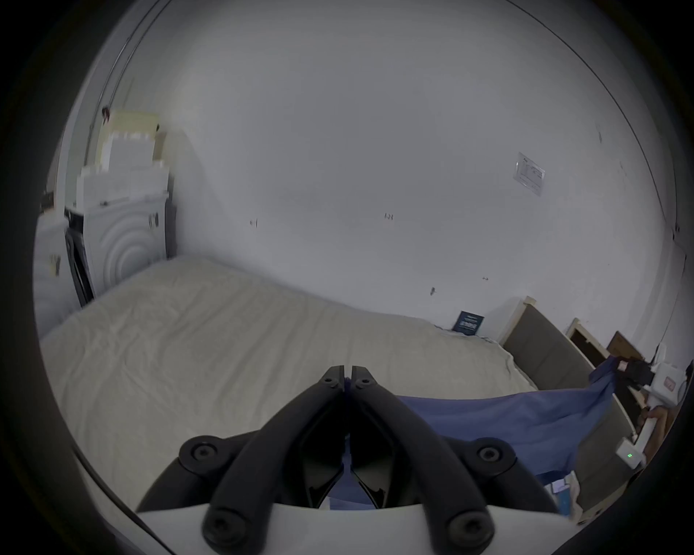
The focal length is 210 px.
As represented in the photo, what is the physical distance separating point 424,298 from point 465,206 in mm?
506

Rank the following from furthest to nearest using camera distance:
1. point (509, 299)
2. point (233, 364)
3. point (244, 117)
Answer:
point (509, 299) → point (244, 117) → point (233, 364)

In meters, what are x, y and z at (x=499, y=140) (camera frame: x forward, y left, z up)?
(0.668, -0.737, 0.664)

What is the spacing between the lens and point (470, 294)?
977 mm

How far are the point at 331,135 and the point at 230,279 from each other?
32.10 inches

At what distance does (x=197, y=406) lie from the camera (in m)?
0.346

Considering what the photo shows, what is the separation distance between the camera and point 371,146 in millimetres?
778

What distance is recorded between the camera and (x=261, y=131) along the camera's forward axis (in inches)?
30.71

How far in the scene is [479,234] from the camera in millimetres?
862

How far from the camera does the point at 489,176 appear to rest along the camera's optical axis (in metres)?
0.751

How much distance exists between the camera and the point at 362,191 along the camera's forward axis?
85.8 centimetres

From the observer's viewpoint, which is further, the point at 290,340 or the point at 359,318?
the point at 359,318

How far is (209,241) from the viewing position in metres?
1.019

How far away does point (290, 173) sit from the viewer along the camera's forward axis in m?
0.855

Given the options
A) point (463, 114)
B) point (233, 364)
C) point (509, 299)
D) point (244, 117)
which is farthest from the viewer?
point (509, 299)

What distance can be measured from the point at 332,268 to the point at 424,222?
0.485 m

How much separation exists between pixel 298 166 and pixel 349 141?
0.256 metres

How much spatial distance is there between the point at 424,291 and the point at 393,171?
597 mm

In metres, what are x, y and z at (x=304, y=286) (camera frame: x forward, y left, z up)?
(1.053, 0.220, -0.047)

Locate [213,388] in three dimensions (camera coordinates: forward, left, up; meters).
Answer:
(0.412, 0.348, -0.287)

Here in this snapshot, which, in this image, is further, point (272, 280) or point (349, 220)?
point (272, 280)

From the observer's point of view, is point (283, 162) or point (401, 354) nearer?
point (401, 354)

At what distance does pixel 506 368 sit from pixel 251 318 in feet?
3.819
